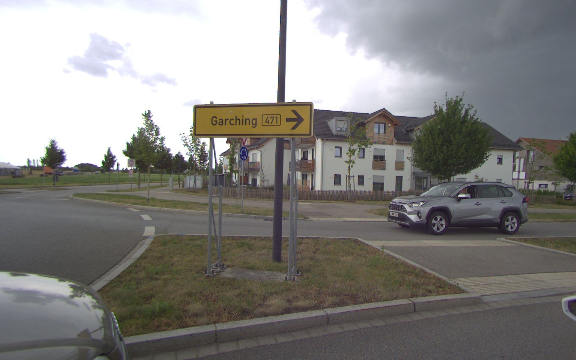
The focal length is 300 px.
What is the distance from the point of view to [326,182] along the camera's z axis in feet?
104

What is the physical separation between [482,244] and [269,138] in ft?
20.2

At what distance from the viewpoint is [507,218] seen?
9648mm

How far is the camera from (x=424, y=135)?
18518mm

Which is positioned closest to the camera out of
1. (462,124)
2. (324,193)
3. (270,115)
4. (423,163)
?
(270,115)

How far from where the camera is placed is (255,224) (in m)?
9.20

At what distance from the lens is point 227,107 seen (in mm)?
4137

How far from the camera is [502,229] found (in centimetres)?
991

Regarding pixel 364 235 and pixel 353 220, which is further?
pixel 353 220

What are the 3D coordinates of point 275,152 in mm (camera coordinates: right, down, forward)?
(-2156, -4114, 43210)

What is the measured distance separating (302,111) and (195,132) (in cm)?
157

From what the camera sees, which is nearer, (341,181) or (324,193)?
(324,193)

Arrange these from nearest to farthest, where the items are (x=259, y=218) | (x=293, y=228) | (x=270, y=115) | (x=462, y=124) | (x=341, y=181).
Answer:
(x=270, y=115), (x=293, y=228), (x=259, y=218), (x=462, y=124), (x=341, y=181)

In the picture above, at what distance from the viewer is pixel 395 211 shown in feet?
32.1

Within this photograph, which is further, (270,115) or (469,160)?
(469,160)

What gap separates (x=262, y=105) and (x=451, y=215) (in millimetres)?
7712

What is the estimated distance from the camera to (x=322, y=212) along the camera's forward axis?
45.4ft

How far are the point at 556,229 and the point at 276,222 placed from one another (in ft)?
32.5

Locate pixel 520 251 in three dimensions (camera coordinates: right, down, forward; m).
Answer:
(5.11, 1.48, 6.55)

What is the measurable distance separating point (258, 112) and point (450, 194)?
301 inches

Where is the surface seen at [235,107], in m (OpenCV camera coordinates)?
(-0.76, -1.00, 4.12)

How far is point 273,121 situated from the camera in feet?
13.2

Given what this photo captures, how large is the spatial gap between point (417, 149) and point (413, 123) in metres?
16.4
